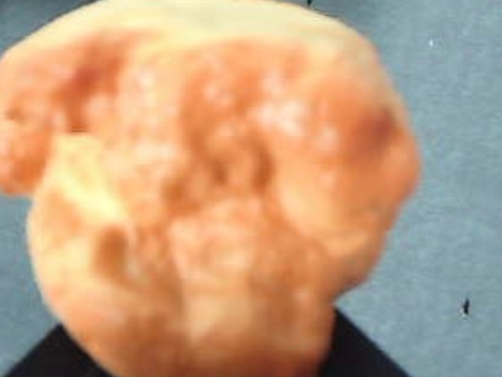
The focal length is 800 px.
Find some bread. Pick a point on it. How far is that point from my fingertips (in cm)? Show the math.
Where the fingertips would meet: at (206, 283), depth: about 12.3 cm
Bread: at (211, 147), depth: about 8.0 cm
Ahead = object depth - fingertip depth = 8.0 - 12.3 = -4.3 cm
Right of the fingertips: about 0.0 cm
Down from the fingertips: about -2.4 cm
Straight-line distance = sqrt(ahead^2 + right^2 + down^2) = sqrt((-4.3)^2 + 0.0^2 + (-2.4)^2) = 4.9 cm
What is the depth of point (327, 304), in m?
0.08
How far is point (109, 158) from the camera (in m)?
0.08
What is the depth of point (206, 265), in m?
0.08
